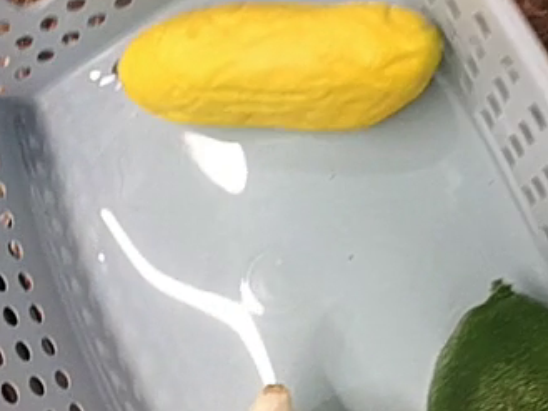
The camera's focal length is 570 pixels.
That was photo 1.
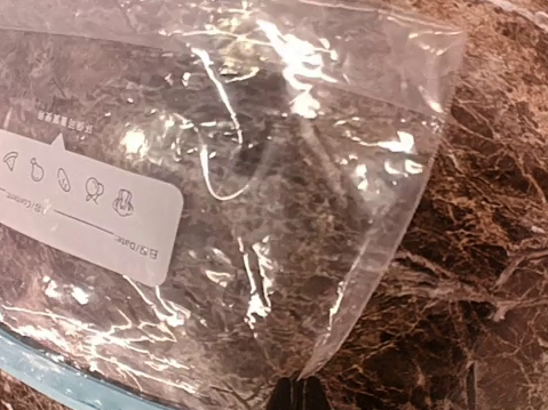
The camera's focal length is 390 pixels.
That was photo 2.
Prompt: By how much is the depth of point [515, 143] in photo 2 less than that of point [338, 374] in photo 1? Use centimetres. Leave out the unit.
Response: 11.4

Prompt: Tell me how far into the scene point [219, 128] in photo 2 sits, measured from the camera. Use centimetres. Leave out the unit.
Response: 10.0

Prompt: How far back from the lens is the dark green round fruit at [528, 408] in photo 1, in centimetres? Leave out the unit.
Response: 13.8

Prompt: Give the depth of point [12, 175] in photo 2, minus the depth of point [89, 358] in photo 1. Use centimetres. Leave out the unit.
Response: -13.0

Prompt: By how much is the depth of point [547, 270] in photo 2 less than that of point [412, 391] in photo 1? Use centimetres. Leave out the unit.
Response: 10.6

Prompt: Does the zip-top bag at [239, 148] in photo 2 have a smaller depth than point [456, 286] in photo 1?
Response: yes

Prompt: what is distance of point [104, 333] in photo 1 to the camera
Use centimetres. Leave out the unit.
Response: 23.8

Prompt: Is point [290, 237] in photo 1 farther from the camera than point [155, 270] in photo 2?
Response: yes

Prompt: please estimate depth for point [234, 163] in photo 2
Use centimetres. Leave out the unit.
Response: 10.0

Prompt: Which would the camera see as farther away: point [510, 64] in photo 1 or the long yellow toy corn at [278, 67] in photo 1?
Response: long yellow toy corn at [278, 67] in photo 1

